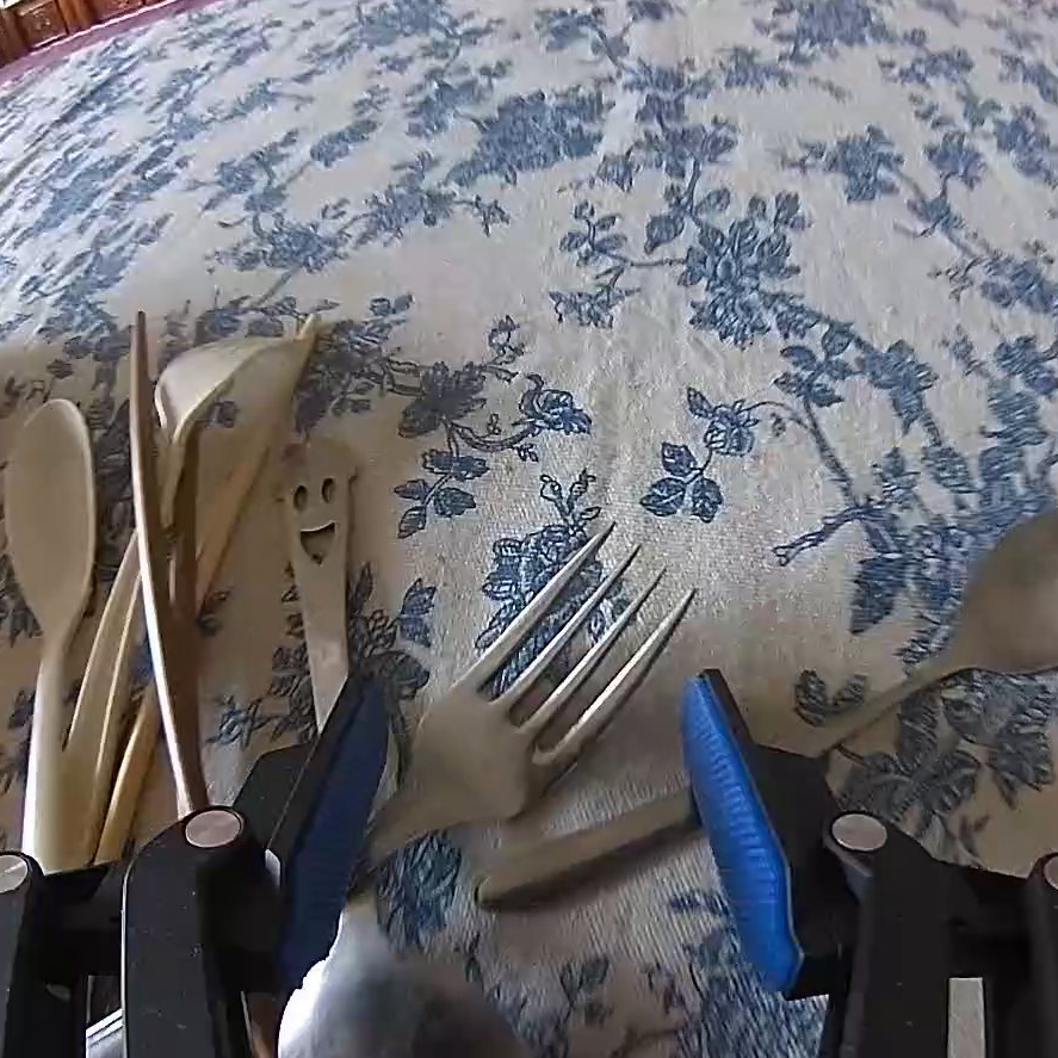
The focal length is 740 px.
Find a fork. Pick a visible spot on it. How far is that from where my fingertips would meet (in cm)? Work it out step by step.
Where the fingertips would meet: pixel (541, 711), depth ≈ 12.9 cm
Fork: pixel (482, 766), depth ≈ 12.7 cm
Ahead = object depth − fingertip depth = 12.7 − 12.9 = -0.2 cm
Right of the fingertips ≈ -1.1 cm
Down from the fingertips ≈ 1.0 cm
Distance = √(ahead² + right² + down²) = √((-0.2)² + (-1.1)² + 1.0²) = 1.5 cm
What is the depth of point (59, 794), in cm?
12.3
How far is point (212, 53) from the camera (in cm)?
36.0
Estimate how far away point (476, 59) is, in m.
0.283
